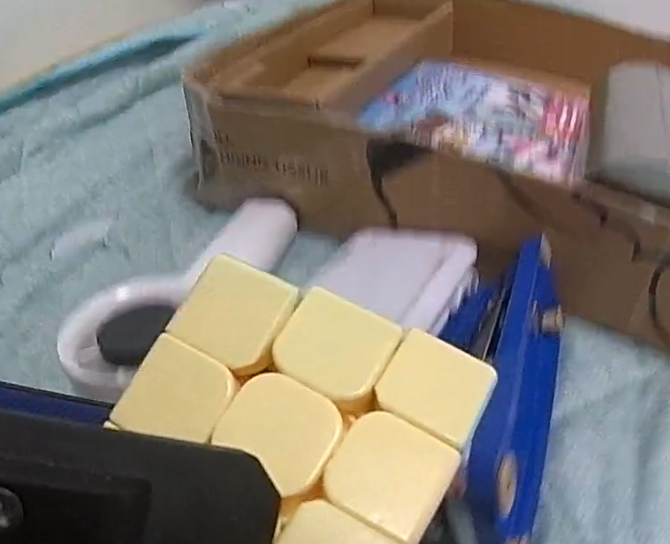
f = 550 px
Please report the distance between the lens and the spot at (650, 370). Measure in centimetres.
The depth is 21.0 centimetres.

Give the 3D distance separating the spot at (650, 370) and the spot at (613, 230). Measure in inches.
Looks like 2.6 inches.

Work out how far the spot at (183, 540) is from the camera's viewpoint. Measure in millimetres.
Roughly 68 millimetres.

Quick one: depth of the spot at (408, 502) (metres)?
That's 0.087 metres.

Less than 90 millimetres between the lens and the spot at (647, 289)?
No.

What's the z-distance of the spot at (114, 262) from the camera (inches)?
Its depth is about 10.8 inches.

